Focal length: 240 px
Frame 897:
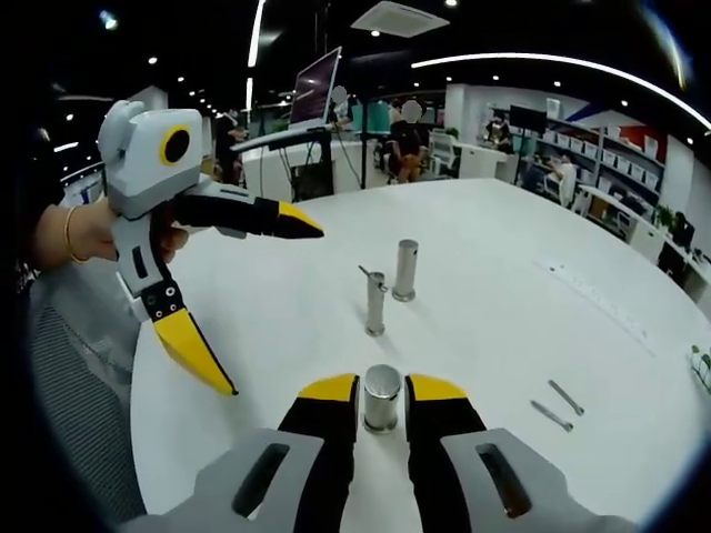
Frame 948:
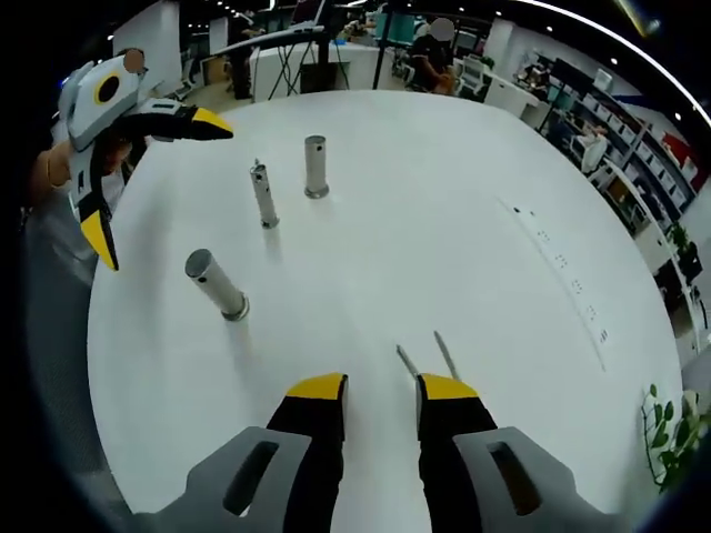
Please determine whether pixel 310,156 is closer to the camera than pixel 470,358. no
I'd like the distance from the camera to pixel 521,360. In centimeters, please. about 16.7 cm
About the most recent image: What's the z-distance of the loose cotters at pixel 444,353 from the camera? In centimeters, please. about 16.6 cm
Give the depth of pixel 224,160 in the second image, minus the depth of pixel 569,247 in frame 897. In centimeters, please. -11.8 cm
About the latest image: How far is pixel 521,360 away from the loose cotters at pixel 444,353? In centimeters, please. about 8.0 cm
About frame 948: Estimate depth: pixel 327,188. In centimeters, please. about 23.6 cm
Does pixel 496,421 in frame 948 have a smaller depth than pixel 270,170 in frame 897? yes
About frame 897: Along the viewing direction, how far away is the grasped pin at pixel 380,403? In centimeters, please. about 10.5 cm
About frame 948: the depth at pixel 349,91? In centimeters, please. about 45.4 cm
